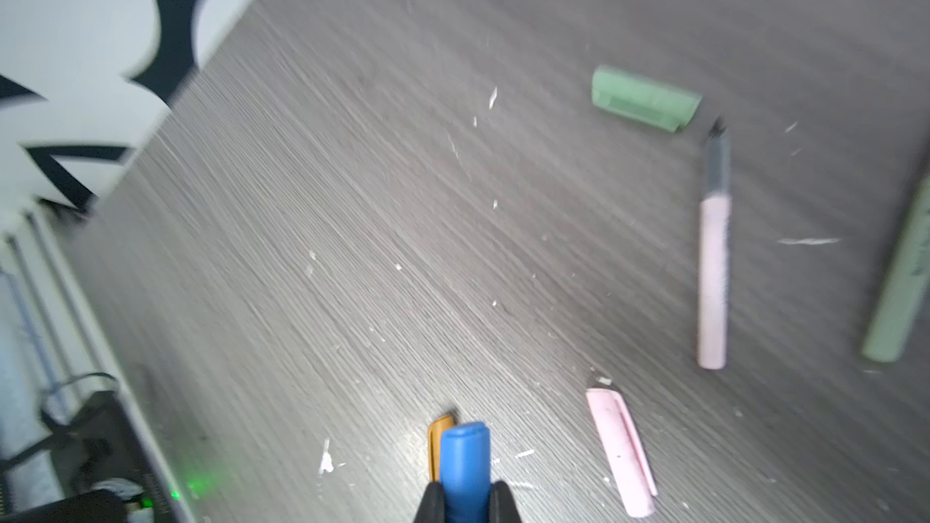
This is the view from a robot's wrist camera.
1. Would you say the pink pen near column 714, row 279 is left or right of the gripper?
Going by the photo, right.
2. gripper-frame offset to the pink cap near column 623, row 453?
Move 8.0 centimetres to the right, 5.1 centimetres down and 5.7 centimetres forward.
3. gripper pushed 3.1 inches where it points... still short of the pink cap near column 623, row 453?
No.
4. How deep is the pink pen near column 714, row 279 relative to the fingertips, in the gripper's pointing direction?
9.4 centimetres forward.
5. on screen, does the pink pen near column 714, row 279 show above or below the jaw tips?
In the photo, the pink pen near column 714, row 279 is above the jaw tips.
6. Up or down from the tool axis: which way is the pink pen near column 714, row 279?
The gripper should go up.
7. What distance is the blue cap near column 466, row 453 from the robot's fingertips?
1.9 centimetres.
